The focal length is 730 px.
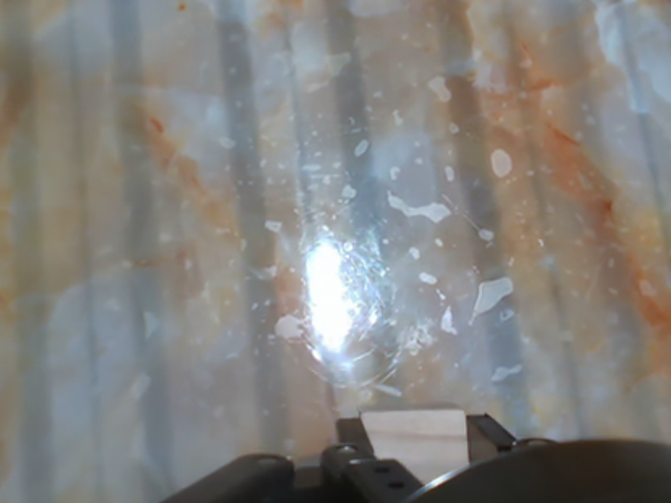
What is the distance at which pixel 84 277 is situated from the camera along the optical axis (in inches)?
11.19

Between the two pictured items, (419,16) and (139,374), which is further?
(419,16)

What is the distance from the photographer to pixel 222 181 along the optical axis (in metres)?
0.293

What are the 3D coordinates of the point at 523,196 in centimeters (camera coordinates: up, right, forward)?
(2.2, 7.4, 29.3)

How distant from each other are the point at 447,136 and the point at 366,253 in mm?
58

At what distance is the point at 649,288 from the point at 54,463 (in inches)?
9.27

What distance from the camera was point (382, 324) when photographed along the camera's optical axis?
28.2 centimetres

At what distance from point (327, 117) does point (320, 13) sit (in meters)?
0.046

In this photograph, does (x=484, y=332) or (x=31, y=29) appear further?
(x=31, y=29)

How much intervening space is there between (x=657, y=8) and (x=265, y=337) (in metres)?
0.208

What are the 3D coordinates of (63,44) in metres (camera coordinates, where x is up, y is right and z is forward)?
(0.087, -0.114, 0.303)

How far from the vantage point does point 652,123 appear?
0.300 metres

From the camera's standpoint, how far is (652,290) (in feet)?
0.941

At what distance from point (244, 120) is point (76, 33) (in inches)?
3.21

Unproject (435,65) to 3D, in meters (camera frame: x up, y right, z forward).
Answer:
(0.076, 0.041, 0.304)

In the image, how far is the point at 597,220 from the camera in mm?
292

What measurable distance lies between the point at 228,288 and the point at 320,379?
1.98 inches

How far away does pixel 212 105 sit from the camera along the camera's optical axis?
0.299 metres

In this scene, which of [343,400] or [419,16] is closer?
[343,400]

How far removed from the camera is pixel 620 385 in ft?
0.917

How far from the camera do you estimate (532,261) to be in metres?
0.288
